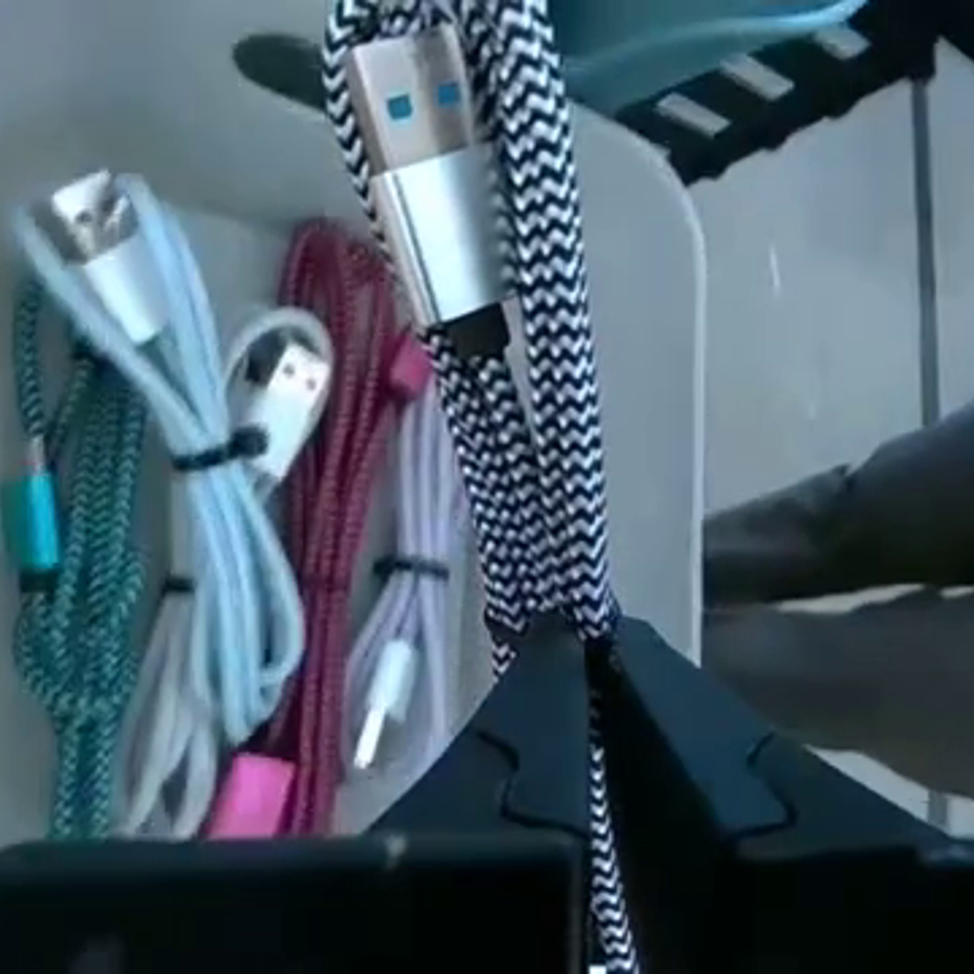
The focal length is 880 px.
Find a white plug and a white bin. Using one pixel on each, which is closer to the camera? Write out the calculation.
White plug: at (399, 658), depth ~ 20.7 cm
White bin: at (98, 82), depth ~ 14.2 cm
Compare the depths: 14.2 < 20.7
Answer: white bin
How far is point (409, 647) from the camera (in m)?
0.21
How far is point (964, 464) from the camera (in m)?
0.85
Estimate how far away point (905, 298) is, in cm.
199.3
